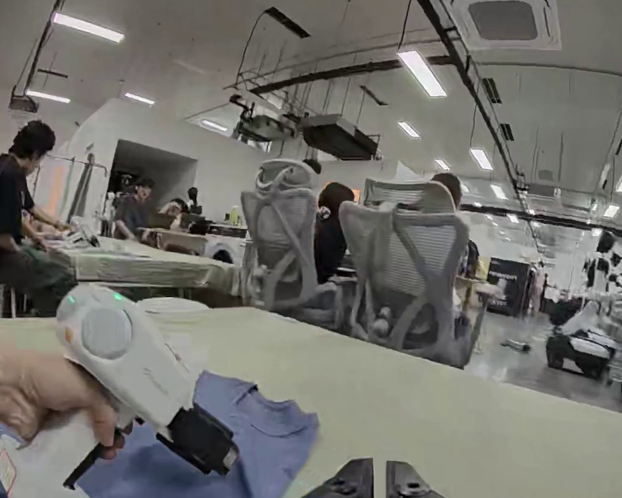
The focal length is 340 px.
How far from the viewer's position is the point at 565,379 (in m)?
2.357

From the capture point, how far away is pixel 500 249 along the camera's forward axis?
669.4 cm

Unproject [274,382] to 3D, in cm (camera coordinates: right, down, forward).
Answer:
(-7.7, 25.2, 63.2)

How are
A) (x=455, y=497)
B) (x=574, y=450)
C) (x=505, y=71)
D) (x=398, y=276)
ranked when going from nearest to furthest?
(x=455, y=497) → (x=574, y=450) → (x=398, y=276) → (x=505, y=71)

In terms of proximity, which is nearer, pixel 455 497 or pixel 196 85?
pixel 455 497

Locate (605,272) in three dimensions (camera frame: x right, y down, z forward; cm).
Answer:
(284.5, 11.0, 253.6)

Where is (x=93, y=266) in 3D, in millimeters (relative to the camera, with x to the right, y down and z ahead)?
(-1134, 43, 1605)

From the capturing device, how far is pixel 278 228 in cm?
166.5

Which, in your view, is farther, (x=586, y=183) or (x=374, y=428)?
(x=586, y=183)

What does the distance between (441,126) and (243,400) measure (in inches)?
298.85

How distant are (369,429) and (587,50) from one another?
6332 mm

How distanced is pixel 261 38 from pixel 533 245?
6.831 m

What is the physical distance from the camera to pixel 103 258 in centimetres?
164.2

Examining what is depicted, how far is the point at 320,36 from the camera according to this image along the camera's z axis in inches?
221.95

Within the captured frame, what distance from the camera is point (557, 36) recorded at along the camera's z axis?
2357 millimetres

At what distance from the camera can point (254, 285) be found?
5.712 feet

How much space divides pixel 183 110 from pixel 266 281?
668.3 cm

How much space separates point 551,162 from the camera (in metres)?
6.214

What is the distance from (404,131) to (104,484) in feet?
26.054

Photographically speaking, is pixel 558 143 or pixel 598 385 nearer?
pixel 598 385

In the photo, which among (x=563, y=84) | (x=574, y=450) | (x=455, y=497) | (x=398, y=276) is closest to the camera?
(x=455, y=497)

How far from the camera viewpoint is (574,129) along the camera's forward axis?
206.81 inches

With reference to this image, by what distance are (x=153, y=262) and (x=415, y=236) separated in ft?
4.833
